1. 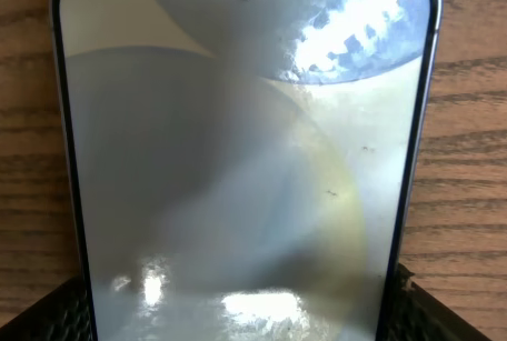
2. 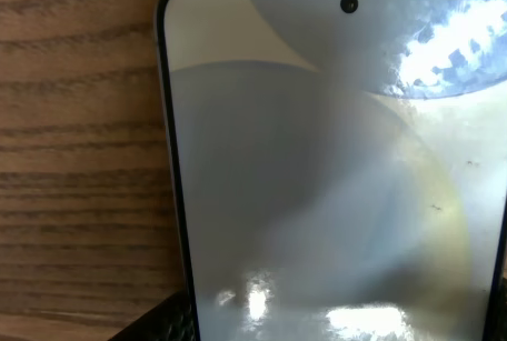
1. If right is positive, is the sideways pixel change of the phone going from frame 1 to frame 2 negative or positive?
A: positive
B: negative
A: positive
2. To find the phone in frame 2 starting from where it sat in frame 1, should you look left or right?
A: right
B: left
A: right
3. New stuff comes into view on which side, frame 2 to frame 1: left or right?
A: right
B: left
A: right
